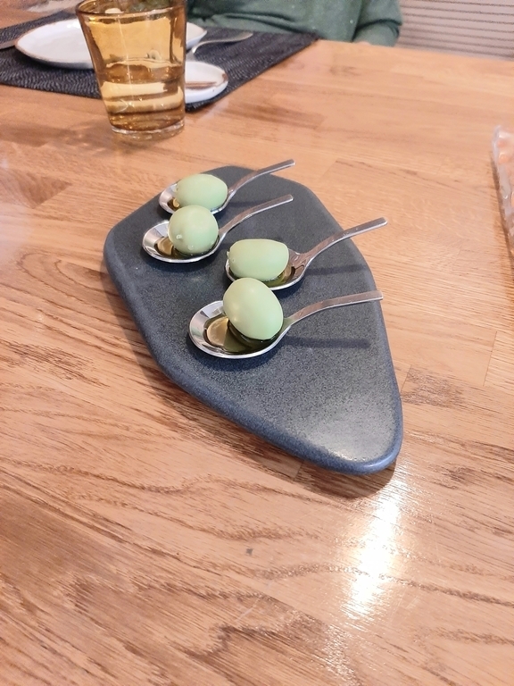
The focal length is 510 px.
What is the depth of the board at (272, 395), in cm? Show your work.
Edge pixels: (110, 278), (373, 278)
True size across the view ≈ 15.1 cm
Size in the image = 373 - 110 = 263 px
Depth = focal length × true size / size in the image = 510 × 15.1 / 263 = 29.3 cm
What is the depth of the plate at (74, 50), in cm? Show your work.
Edge pixels: (18, 39), (190, 46)
True size across the view ≈ 22.3 cm
Size in the image = √((190 - 18)² + (46 - 39)²) = 172 px
Depth = focal length × true size / size in the image = 510 × 22.3 / 172 = 66.1 cm
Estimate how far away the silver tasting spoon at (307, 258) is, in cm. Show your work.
Edge pixels: (225, 268), (386, 223)
True size across the view ≈ 9.1 cm
Size in the image = √((386 - 225)² + (268 - 223)²) = 167 px
Depth = focal length × true size / size in the image = 510 × 9.1 / 167 = 27.8 cm
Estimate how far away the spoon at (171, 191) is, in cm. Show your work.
Edge pixels: (160, 193), (293, 166)
True size across the view ≈ 8.9 cm
Size in the image = √((293 - 160)² + (193 - 166)²) = 136 px
Depth = focal length × true size / size in the image = 510 × 8.9 / 136 = 33.4 cm
